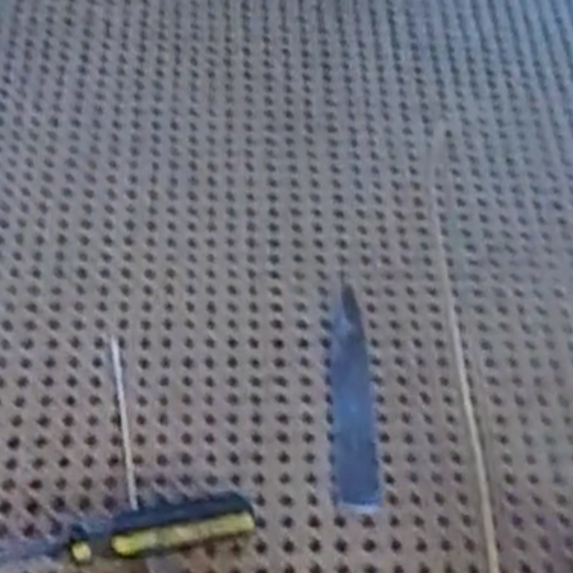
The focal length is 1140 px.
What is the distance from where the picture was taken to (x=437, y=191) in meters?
0.719

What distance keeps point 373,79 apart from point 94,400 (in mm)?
336

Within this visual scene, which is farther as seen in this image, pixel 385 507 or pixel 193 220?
pixel 193 220

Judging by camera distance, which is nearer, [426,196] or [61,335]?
[61,335]

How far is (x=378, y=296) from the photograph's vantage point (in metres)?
0.661

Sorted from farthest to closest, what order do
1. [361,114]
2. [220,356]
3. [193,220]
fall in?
[361,114] > [193,220] > [220,356]

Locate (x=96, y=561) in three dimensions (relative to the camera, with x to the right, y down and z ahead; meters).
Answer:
(-0.089, 0.129, 0.536)

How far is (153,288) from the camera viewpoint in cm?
66.0

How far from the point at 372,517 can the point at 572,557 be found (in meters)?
0.102

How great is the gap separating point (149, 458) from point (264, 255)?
0.157 metres

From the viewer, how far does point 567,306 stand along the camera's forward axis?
66.5 cm

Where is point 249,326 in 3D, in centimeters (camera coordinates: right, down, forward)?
(-2.1, 2.3, 64.8)

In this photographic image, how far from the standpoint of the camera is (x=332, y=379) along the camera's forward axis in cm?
62.0

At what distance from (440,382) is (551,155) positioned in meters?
0.206

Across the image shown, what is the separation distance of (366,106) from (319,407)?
26.7cm

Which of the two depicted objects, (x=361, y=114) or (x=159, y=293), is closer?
(x=159, y=293)

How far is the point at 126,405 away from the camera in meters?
0.606

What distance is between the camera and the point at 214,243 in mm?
683

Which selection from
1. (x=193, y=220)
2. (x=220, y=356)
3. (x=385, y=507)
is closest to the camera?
(x=385, y=507)

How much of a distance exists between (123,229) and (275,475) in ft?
0.658

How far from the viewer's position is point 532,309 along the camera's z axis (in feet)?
2.170

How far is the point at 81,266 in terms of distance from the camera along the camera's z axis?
0.675 meters

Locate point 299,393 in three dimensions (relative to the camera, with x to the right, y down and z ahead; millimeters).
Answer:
(7, 58, 615)
